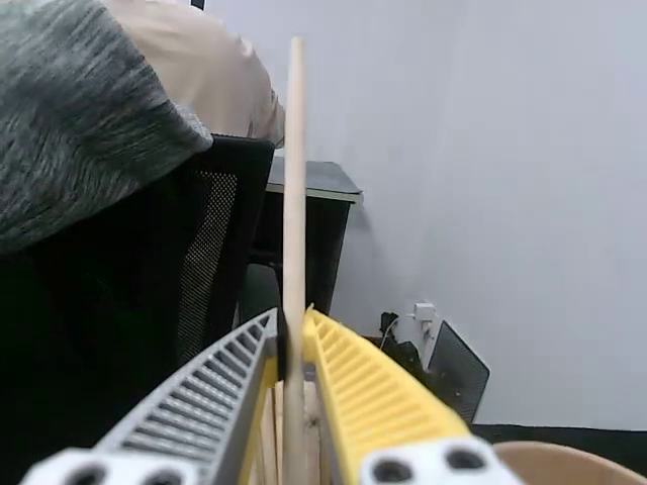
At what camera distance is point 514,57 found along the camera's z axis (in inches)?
43.52

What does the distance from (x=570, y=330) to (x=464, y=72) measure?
769 millimetres

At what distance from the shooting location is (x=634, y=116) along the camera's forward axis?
78.8cm

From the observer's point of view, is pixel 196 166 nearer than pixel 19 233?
No

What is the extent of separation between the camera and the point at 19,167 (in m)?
0.27

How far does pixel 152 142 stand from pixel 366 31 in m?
1.29

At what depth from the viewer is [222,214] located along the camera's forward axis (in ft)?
1.63

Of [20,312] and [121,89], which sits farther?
[20,312]

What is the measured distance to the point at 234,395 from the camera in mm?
97

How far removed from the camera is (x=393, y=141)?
1.48m

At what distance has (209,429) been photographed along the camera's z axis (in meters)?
0.09

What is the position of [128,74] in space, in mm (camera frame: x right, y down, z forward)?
(-107, -94, 268)

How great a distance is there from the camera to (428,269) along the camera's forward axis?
1.43 meters

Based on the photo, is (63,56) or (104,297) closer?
(63,56)

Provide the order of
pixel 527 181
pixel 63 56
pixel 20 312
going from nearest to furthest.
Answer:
pixel 63 56
pixel 20 312
pixel 527 181

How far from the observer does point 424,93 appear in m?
1.43

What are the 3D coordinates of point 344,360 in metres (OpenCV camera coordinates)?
(0.008, 0.030, 0.110)

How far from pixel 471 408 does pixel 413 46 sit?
1.05 meters

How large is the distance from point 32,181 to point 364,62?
132.5cm

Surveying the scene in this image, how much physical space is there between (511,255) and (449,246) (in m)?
0.27

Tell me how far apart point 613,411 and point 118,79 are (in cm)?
90.5

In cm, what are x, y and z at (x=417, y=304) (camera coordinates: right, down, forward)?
(33.3, 21.7, 146.5)

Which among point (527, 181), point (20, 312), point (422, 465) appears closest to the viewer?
point (422, 465)
